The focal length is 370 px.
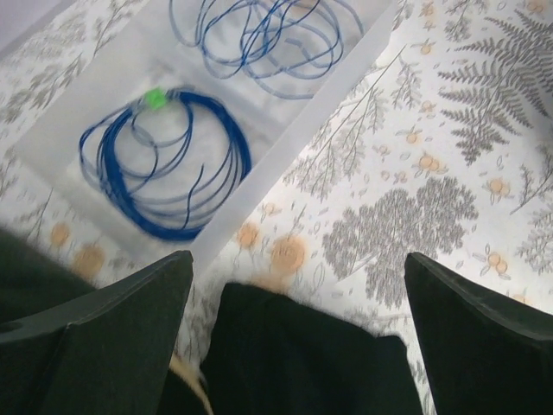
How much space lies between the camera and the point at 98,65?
1.085 ft

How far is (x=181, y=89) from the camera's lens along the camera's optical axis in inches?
13.84

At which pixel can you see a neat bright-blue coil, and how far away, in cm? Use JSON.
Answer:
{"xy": [162, 164], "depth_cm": 34.1}

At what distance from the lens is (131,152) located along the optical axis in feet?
1.14

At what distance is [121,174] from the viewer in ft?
1.13

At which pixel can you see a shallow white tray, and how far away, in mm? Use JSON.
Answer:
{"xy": [302, 138], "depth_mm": 311}

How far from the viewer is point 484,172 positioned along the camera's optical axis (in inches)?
11.73

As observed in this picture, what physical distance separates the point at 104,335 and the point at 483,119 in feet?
1.08

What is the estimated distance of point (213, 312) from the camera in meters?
0.31

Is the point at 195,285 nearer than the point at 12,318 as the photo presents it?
No

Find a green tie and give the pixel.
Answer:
(156,98)

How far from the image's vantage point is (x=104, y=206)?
34.2 cm

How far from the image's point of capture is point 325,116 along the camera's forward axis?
32.2cm

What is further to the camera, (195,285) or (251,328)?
(195,285)

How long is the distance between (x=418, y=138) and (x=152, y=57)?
0.26 metres

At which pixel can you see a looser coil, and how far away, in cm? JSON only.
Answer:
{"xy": [264, 35], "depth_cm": 36.2}

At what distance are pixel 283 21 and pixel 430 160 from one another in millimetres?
195

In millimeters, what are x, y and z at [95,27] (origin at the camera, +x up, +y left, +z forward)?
(187, 187, 398)

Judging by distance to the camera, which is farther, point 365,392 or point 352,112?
point 352,112

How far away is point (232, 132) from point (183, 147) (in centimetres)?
4.8

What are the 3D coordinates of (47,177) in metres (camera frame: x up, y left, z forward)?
(0.028, 0.213, 0.361)
